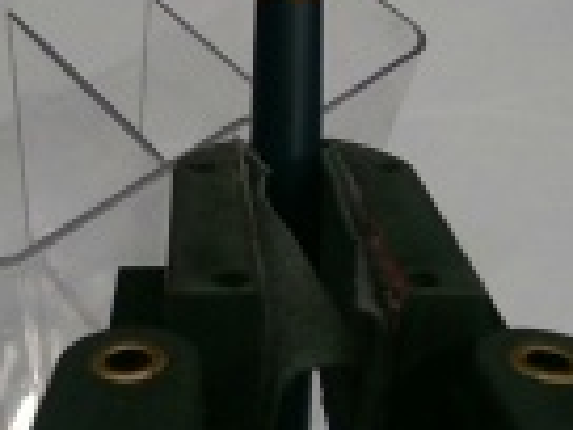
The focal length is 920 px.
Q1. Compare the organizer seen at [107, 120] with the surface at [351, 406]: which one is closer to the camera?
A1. The surface at [351, 406].

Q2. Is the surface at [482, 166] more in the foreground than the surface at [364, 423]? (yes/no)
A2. No.

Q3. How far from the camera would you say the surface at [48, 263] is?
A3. 162 mm.

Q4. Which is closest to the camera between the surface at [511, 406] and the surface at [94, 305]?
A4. The surface at [511, 406].

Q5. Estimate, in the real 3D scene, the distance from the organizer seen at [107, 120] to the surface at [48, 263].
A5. 38 mm.

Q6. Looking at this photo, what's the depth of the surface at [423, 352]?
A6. 81 mm.

